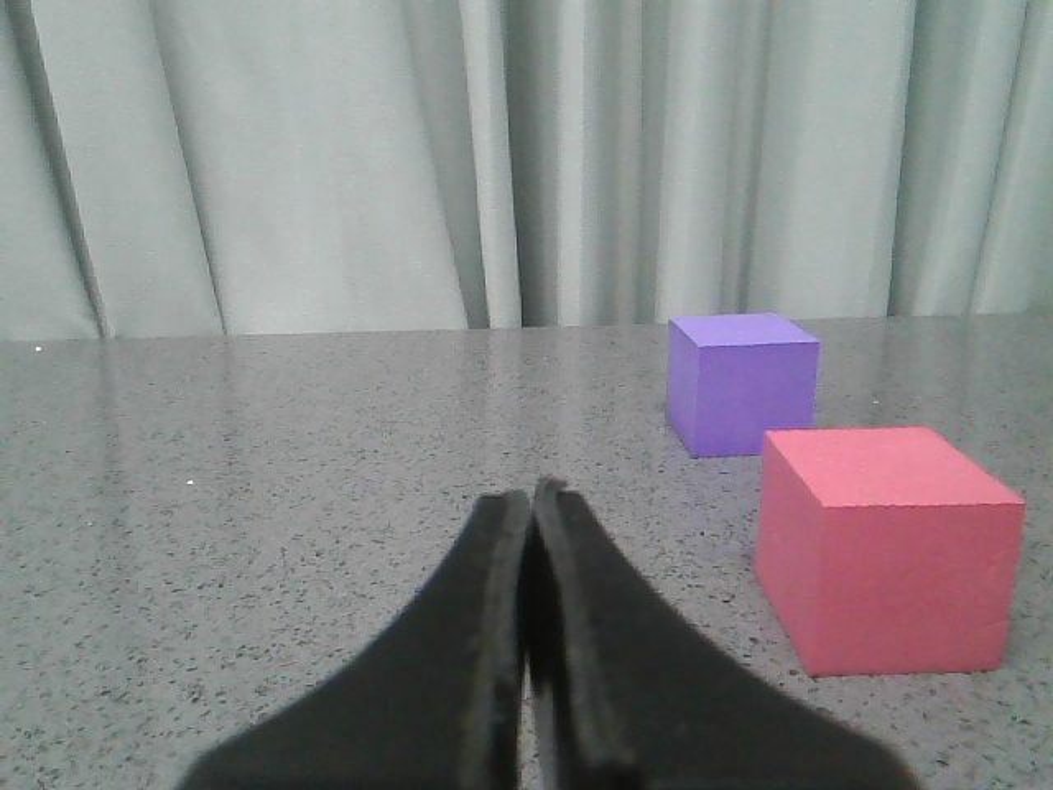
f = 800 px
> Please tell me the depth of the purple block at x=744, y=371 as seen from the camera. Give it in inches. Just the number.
15.7
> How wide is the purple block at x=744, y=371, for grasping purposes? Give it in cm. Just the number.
7.6
